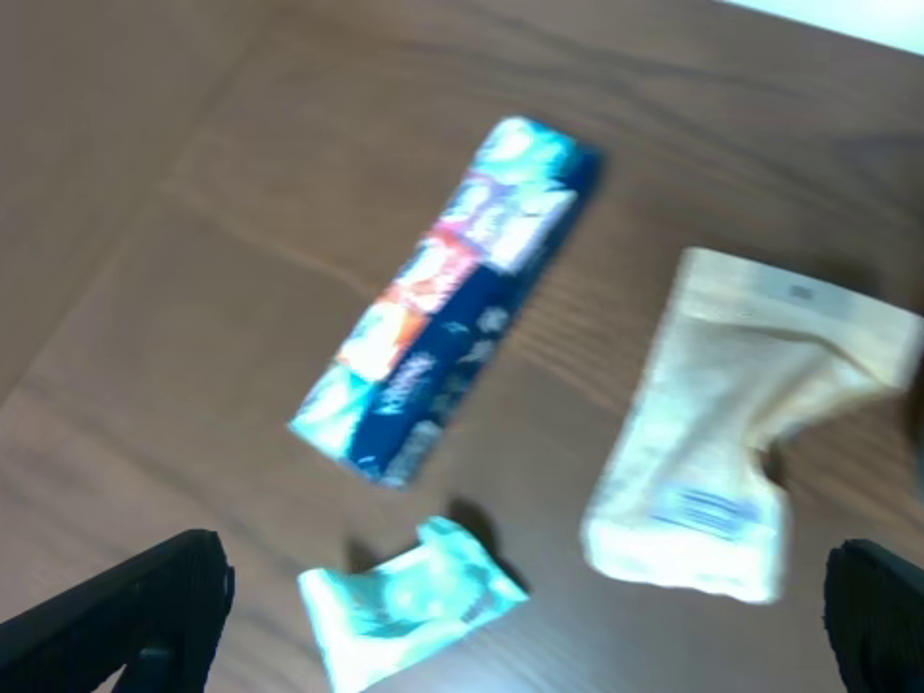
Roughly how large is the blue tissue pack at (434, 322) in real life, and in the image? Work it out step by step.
True size ≈ 26.7 cm
Edge pixels: (342, 462), (561, 134)
Size in the image = √((561 - 342)² + (462 - 134)²) = 394 px
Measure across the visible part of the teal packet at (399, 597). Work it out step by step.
True size ≈ 11.4 cm
Edge pixels: (317, 639), (487, 554)
Size in the image = √((487 - 317)² + (639 - 554)²) = 190 px
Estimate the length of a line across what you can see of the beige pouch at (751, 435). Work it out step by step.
True size ≈ 20.5 cm
Edge pixels: (695, 587), (811, 279)
Size in the image = √((811 - 695)² + (587 - 279)²) = 329 px
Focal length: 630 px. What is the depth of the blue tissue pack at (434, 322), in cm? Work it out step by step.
Depth = focal length × true size / size in the image = 630 × 26.7 / 394 = 42.7 cm
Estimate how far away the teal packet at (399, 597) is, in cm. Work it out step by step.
Depth = focal length × true size / size in the image = 630 × 11.4 / 190 = 37.8 cm
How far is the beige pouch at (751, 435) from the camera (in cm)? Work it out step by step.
Depth = focal length × true size / size in the image = 630 × 20.5 / 329 = 39.3 cm
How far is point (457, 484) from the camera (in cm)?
43.2
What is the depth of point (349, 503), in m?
0.439
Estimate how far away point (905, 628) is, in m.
0.075
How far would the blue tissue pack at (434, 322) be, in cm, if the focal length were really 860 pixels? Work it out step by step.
Depth = focal length × true size / size in the image = 860 × 26.7 / 394 = 58.3 cm
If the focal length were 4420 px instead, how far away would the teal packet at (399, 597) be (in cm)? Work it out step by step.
Depth = focal length × true size / size in the image = 4420 × 11.4 / 190 = 265.2 cm
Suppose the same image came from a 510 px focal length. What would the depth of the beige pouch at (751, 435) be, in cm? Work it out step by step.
Depth = focal length × true size / size in the image = 510 × 20.5 / 329 = 31.8 cm
